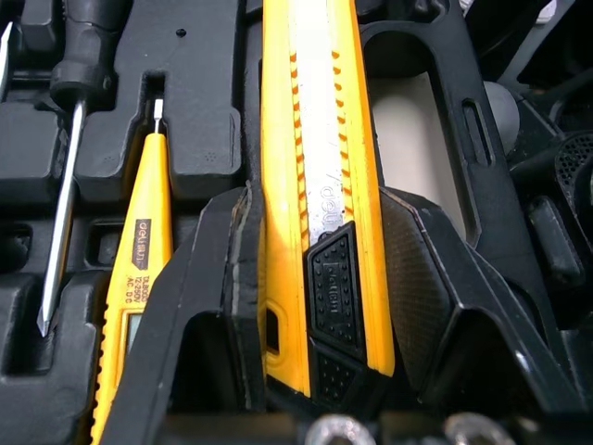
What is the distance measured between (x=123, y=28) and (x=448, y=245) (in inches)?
4.83

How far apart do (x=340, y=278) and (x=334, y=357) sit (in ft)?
0.055

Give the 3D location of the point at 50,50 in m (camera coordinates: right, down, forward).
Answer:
(-0.079, -0.055, 0.115)

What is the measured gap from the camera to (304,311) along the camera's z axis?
3.15 inches

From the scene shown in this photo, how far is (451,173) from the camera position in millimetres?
112

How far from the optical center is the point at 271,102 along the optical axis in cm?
9.7

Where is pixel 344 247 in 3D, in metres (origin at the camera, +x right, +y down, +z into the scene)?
(0.011, 0.006, 0.083)

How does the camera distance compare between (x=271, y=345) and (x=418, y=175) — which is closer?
(x=271, y=345)

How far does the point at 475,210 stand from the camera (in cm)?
10.5

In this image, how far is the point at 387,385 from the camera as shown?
77 millimetres

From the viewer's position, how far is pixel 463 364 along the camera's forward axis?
0.199 feet

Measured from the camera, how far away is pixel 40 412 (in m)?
0.081

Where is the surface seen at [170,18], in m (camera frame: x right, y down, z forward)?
(-0.041, -0.067, 0.118)

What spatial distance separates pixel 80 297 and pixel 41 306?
0.011 m

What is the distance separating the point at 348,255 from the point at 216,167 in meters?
0.045

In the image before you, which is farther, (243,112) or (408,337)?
(243,112)

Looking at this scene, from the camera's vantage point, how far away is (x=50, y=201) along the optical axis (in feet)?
0.324

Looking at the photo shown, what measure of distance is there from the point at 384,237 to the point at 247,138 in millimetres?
53

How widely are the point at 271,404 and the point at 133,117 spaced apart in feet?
0.278

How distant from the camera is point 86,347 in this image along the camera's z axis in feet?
0.281

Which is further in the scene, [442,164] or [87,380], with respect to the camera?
[442,164]
